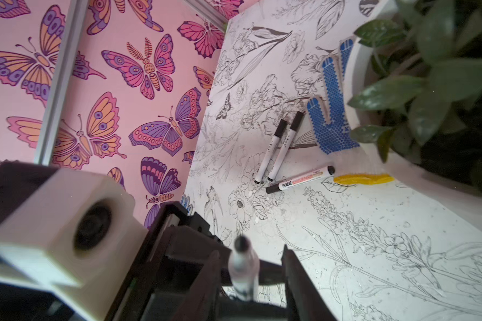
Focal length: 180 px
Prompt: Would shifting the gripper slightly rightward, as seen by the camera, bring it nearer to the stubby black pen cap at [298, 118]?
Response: Yes.

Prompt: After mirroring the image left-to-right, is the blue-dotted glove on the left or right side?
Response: Left.

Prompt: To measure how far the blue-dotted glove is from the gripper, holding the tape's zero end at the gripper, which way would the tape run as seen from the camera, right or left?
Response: Right.

